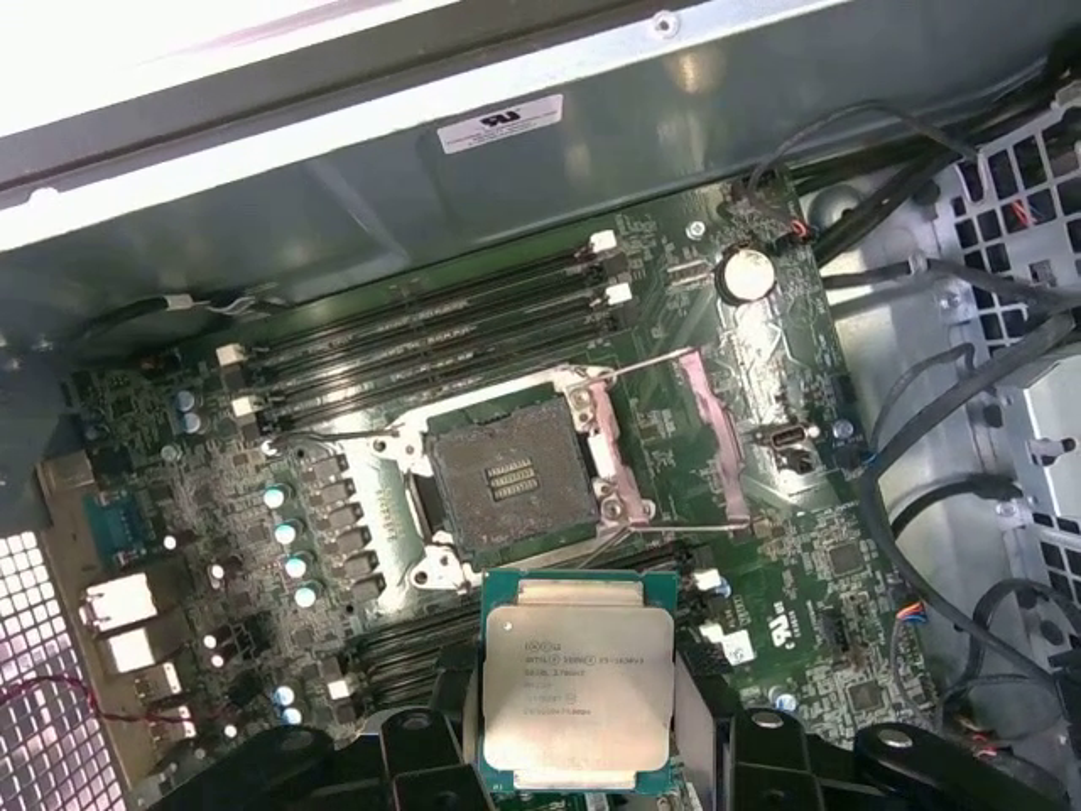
* **width (the socket):** 5.9 centimeters
* **est. distance the motherboard at (811, 560) to the cpu at (575, 685):** 16.8 centimeters
* **depth to the cpu:** 14.6 centimeters
